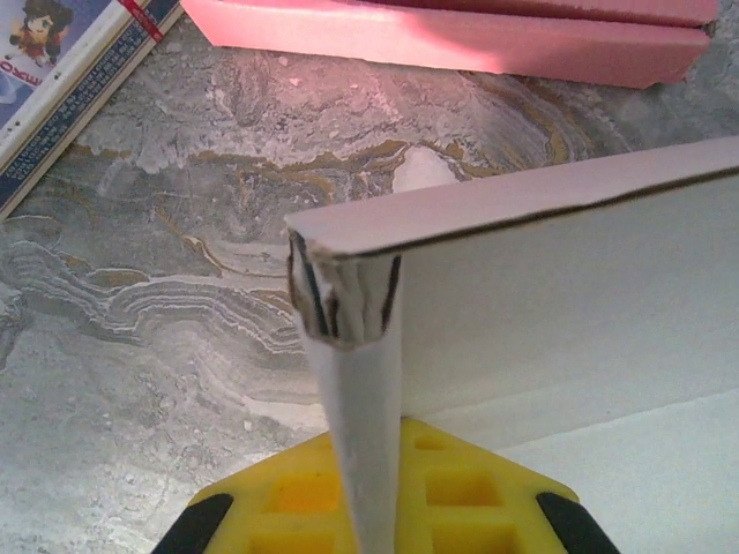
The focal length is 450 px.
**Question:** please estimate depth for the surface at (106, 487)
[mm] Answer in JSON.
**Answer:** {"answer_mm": 131}

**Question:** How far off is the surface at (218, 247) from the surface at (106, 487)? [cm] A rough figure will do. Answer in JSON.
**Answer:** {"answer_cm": 8}

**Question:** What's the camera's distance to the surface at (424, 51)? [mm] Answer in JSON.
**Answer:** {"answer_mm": 122}

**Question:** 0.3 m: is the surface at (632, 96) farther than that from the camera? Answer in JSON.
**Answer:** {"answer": false}

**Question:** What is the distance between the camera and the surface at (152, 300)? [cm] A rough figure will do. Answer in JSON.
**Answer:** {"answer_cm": 13}

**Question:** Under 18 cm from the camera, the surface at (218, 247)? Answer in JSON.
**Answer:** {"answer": true}

